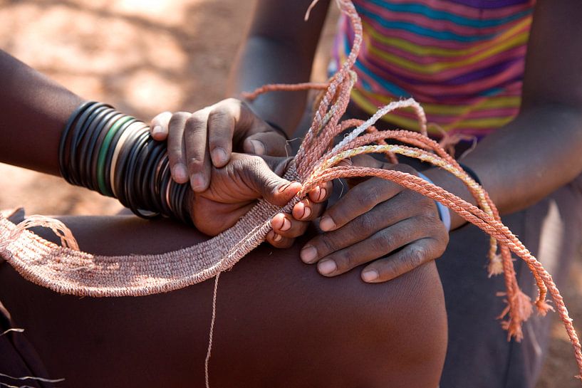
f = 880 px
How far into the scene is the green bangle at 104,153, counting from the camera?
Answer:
28.8 in
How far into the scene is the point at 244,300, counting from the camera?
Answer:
27.0 in
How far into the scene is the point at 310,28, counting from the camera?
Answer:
40.0 in
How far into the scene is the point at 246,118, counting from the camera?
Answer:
30.0 in
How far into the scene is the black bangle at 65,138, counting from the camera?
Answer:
29.1 in
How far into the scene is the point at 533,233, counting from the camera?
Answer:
35.4 in
